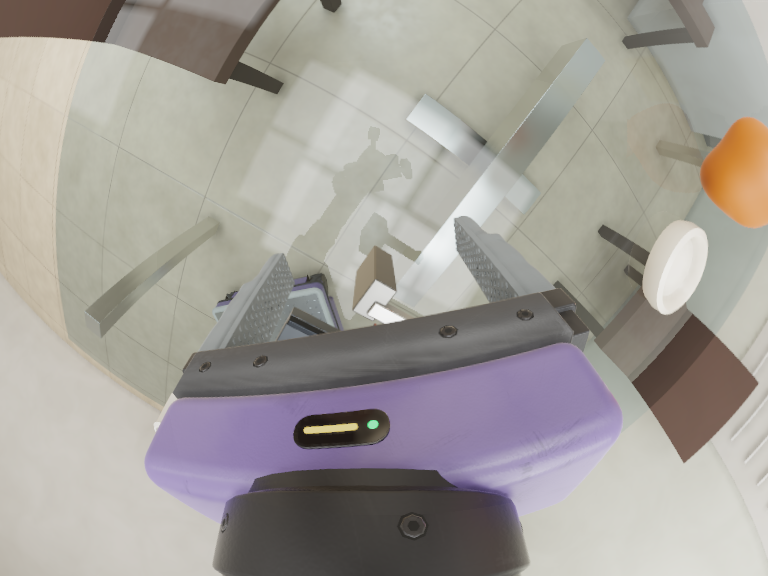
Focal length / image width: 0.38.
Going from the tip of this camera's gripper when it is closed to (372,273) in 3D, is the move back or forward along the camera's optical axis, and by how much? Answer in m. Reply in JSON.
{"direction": "forward", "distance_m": 0.078}

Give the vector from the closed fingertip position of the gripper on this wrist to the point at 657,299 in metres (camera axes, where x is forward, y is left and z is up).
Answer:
(0.172, -0.502, -0.045)

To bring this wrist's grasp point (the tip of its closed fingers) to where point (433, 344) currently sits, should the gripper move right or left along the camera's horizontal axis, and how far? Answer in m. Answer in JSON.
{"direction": "right", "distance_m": 0.021}

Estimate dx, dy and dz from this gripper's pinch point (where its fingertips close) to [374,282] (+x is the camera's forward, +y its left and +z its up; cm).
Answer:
(6.4, -0.1, -1.9)

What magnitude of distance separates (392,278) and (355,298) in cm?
3.9

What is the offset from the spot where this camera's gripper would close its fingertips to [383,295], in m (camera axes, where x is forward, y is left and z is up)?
(0.070, -0.008, -0.030)

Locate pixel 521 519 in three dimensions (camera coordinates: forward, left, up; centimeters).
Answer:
(120.8, -82.6, -139.1)

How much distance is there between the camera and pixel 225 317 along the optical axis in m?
0.120

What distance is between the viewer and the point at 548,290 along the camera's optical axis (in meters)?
0.089

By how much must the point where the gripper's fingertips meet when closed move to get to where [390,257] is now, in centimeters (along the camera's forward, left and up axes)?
(12.7, -1.6, 0.9)

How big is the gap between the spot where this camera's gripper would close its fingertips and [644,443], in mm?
1681

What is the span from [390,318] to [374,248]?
8.4 cm

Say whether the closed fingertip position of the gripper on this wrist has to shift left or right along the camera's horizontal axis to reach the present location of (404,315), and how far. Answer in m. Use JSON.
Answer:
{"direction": "right", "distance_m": 0.028}

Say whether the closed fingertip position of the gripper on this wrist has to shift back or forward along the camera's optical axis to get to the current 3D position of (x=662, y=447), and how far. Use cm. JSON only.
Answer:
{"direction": "forward", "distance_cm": 58.7}

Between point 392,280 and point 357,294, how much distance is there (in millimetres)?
36

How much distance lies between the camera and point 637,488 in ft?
2.512

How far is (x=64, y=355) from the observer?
1364 mm

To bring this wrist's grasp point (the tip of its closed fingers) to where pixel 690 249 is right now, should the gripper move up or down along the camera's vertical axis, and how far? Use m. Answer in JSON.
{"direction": "up", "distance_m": 0.052}

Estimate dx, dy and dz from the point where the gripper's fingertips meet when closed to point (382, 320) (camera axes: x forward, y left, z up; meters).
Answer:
(0.079, -0.008, -0.053)

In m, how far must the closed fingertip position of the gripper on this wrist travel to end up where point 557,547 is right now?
1.852
